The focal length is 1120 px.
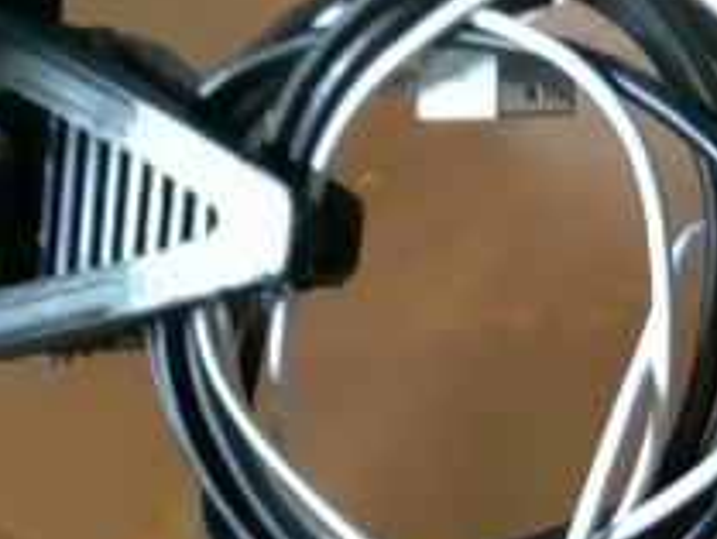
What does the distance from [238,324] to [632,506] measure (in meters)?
0.077

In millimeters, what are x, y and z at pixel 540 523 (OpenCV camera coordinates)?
(78, 108, 462)

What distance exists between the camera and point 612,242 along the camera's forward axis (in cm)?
57.4

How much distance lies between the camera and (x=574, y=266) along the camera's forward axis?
1.934 feet

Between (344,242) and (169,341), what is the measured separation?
0.120ft

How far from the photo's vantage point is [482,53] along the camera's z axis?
0.573 feet

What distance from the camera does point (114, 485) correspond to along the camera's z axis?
1.013 m

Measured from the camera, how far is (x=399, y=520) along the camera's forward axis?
1.899 feet

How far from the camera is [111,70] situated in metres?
0.199

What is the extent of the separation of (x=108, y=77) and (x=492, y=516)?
0.354 m

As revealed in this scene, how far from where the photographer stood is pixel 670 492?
5.95 inches

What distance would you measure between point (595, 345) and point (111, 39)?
348 mm

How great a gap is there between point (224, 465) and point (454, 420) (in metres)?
0.416

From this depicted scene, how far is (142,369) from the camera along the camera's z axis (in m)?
1.033

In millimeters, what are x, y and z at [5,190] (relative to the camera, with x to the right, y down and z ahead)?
(-61, -13, 203)

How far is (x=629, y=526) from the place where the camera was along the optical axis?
0.498 feet

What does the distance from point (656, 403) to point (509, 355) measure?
438 mm

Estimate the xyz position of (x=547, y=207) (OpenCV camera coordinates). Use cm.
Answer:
(11.6, -3.7, 67.5)
